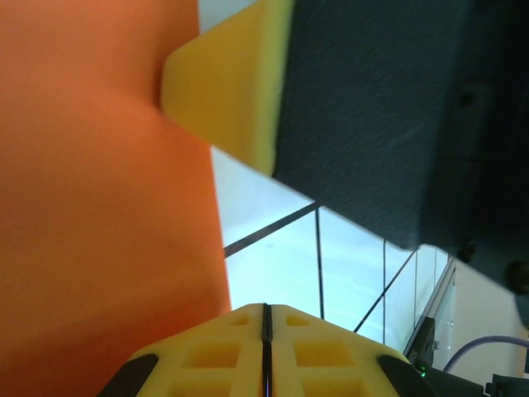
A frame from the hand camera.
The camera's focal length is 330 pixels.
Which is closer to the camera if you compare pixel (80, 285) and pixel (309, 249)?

pixel (80, 285)

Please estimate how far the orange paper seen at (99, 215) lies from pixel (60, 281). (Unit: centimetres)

~1.7 centimetres

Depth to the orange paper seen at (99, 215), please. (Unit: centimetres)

~8.0 centimetres

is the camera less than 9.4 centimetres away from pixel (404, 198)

yes

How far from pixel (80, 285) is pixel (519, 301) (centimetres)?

~9.5 centimetres

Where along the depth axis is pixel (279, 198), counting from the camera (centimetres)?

~13.9 centimetres

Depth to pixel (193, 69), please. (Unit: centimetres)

~7.7 centimetres

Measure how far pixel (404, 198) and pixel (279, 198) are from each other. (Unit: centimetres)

~7.8 centimetres

